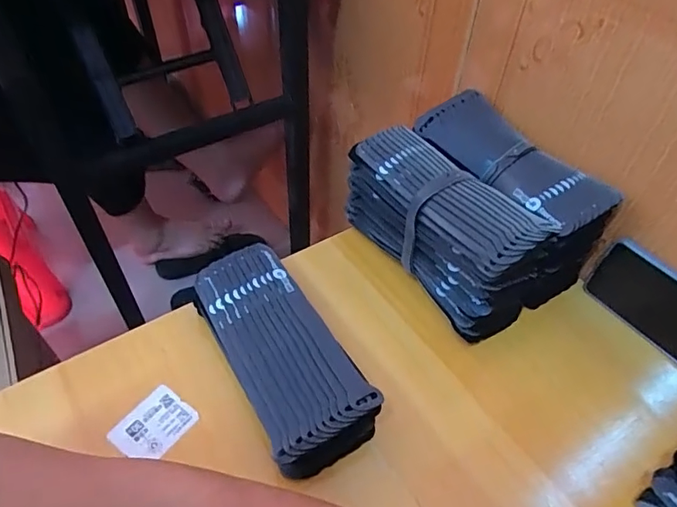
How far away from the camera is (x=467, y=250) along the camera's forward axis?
16.43 inches

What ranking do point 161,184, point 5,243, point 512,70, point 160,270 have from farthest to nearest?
point 161,184
point 160,270
point 5,243
point 512,70

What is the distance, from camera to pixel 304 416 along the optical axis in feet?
1.21

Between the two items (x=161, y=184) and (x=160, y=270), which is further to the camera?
(x=161, y=184)

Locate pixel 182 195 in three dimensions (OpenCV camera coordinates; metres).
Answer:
(-0.466, -0.174, 1.446)

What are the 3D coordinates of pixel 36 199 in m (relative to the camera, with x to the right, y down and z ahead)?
(-0.750, -0.133, 1.202)

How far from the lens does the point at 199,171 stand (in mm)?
904

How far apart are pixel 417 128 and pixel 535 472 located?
13.88 inches

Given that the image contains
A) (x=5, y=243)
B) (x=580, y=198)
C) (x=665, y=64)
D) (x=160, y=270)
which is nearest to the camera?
(x=665, y=64)

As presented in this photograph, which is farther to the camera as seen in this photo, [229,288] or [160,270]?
[160,270]

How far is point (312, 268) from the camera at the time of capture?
535mm

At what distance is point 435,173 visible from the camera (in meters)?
0.46

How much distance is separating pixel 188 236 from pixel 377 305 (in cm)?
78.7

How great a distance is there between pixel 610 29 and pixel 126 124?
1.800ft

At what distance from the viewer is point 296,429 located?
36.4 centimetres

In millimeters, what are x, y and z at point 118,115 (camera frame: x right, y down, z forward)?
(-280, -175, 615)

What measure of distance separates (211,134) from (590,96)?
49.2 centimetres

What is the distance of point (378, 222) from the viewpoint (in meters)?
0.51

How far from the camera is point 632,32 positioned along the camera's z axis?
403 millimetres

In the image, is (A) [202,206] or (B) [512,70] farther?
(A) [202,206]

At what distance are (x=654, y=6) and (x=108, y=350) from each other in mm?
546

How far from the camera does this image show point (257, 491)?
0.27 m

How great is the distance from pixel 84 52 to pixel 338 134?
1.720 feet
